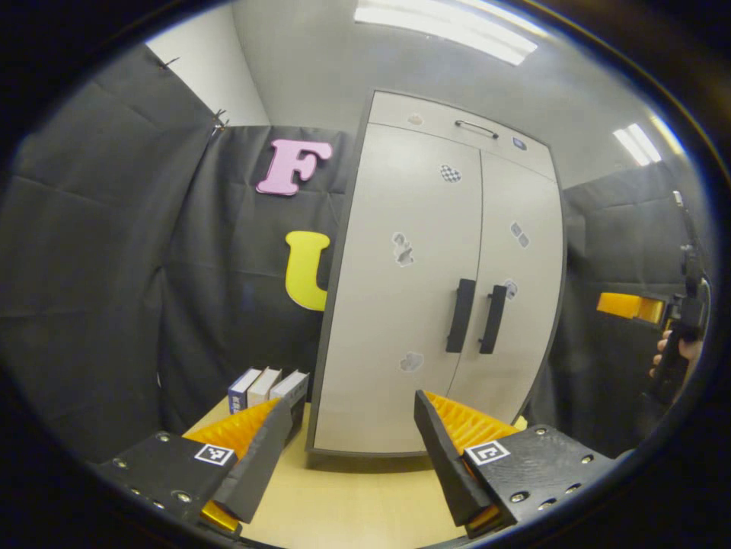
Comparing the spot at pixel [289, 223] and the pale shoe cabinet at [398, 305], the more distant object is the spot at pixel [289, 223].
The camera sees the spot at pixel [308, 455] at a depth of 48 cm.
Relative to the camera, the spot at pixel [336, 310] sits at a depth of 41 cm.
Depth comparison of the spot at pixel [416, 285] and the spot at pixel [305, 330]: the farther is the spot at pixel [305, 330].
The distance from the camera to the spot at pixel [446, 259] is 43 cm.
